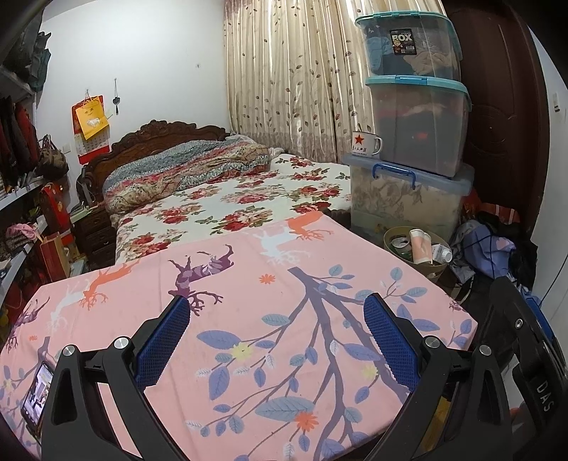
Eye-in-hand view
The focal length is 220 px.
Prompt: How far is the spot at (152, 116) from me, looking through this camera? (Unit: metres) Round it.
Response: 1.80 m.

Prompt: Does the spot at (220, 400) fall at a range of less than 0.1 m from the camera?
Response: Nope.

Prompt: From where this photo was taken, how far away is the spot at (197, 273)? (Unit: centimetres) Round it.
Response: 47 cm.

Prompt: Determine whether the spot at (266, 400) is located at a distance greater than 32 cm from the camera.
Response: Nope.

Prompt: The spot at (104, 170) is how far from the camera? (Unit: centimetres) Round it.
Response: 162 cm.

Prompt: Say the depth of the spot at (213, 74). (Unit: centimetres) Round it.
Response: 199 cm.

